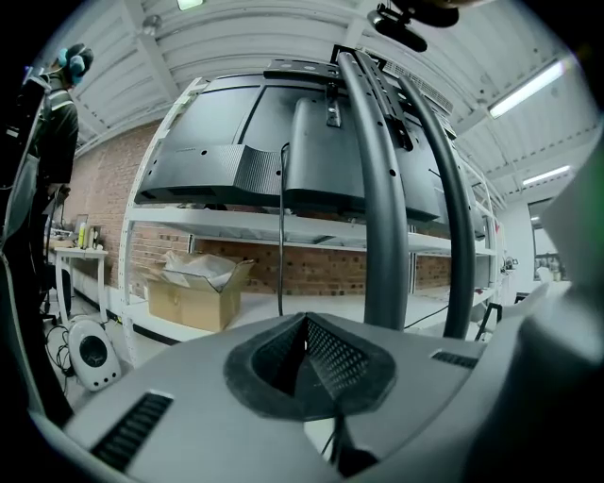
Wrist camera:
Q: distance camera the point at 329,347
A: 75 mm
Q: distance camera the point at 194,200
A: 254 mm
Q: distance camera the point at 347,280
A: 1177 mm
